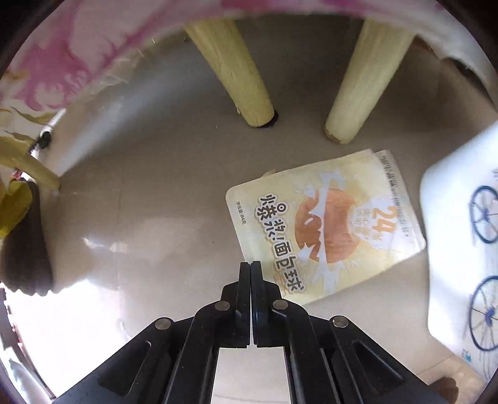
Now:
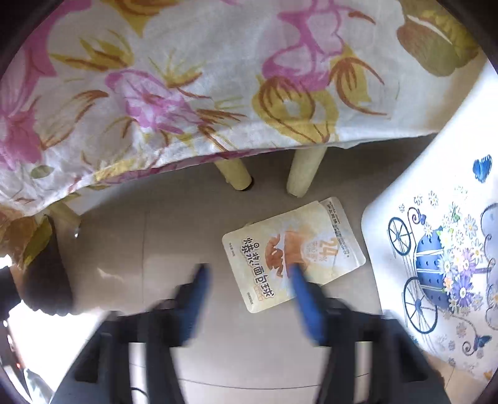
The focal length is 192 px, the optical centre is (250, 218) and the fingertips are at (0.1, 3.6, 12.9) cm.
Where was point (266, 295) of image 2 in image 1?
[292, 288]
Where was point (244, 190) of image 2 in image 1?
[263, 127]
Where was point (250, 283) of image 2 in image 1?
[268, 268]
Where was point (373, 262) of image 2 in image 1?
[433, 248]
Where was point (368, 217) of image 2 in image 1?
[434, 183]
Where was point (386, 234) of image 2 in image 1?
[466, 209]
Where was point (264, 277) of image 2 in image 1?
[290, 260]
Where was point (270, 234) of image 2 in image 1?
[304, 192]
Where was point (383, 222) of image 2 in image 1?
[462, 191]
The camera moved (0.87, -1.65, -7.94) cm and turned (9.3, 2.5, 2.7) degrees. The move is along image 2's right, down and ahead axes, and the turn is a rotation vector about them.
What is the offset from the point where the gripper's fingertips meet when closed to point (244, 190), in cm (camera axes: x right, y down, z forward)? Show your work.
Same point in image 1: (263, 127)
Lens distortion: too large to triangulate
Depth by eye ≈ 23.1 cm
Right of the camera = (x - centre x) × depth / focal length = (244 - 250) × 23.1 / 192 = -0.7 cm
Down from the camera = (y - centre y) × depth / focal length = (190 - 218) × 23.1 / 192 = -3.4 cm
Offset = (right, down, depth) - fingertips = (-0.7, -3.4, 23.1) - (0.1, 3.6, 12.9) = (-0.8, -7.0, 10.2) cm
If I closed now, would that point be between the fingertips? no
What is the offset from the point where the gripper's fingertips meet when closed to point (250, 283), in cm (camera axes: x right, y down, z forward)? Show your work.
Same point in image 1: (268, 268)
Lens distortion: too large to triangulate
Depth by eye ≈ 20.5 cm
Right of the camera ≈ 0.1 cm
Down from the camera ≈ 7.2 cm
Offset = (right, down, depth) - fingertips = (0.1, 7.2, 20.5) - (0.1, 3.6, 12.9) = (0.0, 3.6, 7.6) cm
If I closed now, would that point be between the fingertips? no
